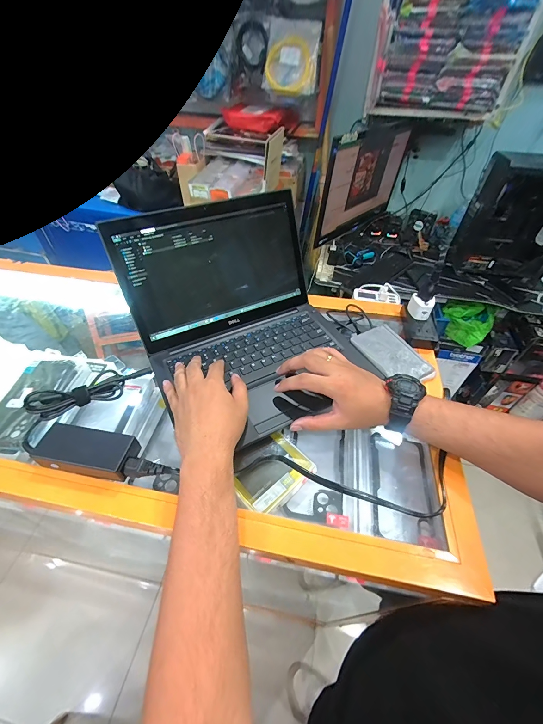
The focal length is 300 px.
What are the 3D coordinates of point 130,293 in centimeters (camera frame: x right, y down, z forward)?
(-20.7, -10.1, 44.3)

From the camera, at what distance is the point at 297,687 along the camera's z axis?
1009mm

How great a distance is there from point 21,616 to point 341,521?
147.2 centimetres

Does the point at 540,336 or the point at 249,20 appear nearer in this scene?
the point at 249,20

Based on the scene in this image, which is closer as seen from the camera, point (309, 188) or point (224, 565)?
point (224, 565)

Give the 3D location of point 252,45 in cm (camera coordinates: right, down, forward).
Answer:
(-7.2, -118.5, 113.0)

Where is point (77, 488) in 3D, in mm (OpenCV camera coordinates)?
(-219, 144, 343)

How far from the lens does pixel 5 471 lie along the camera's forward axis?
0.355m

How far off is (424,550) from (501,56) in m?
1.469

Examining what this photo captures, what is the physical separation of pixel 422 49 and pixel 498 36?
0.742 ft

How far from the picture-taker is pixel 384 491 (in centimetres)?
41.4

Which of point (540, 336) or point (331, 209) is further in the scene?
point (540, 336)

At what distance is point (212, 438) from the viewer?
33.1cm

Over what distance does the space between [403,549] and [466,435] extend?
0.472 ft

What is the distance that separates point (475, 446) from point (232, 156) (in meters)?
1.435

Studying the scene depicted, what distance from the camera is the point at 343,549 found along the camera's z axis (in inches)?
12.29

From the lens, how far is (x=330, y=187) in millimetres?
1077

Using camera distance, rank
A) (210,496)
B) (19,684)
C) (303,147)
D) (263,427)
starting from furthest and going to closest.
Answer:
1. (303,147)
2. (19,684)
3. (263,427)
4. (210,496)

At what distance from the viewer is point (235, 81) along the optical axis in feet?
4.084

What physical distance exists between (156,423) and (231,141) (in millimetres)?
1257

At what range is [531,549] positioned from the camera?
4.066 ft

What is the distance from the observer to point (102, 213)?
144.9cm

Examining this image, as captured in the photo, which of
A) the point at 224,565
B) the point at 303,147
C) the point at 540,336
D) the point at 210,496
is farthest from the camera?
the point at 303,147
